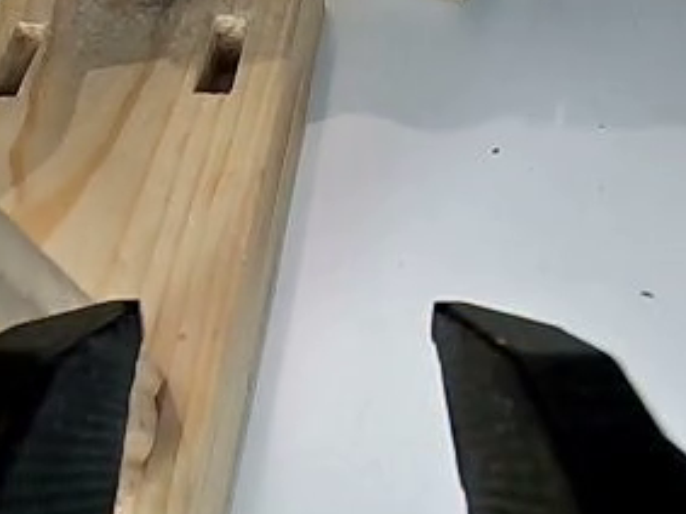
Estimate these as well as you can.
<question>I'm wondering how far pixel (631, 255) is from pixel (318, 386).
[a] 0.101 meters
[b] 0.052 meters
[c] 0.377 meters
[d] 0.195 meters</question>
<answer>[a] 0.101 meters</answer>
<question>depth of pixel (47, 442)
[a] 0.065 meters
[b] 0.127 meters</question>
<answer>[a] 0.065 meters</answer>
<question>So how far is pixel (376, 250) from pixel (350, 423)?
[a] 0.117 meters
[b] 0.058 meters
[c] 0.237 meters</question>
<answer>[b] 0.058 meters</answer>
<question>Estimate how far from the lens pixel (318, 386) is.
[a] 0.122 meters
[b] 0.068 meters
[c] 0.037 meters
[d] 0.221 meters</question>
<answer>[d] 0.221 meters</answer>
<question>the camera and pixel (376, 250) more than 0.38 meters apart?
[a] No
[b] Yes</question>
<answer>[a] No</answer>
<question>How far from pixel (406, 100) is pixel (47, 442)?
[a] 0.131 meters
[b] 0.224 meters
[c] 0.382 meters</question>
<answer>[b] 0.224 meters</answer>
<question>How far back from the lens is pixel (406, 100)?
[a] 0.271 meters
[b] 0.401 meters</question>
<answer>[a] 0.271 meters</answer>
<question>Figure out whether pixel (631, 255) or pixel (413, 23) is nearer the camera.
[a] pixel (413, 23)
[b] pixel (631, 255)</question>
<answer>[b] pixel (631, 255)</answer>
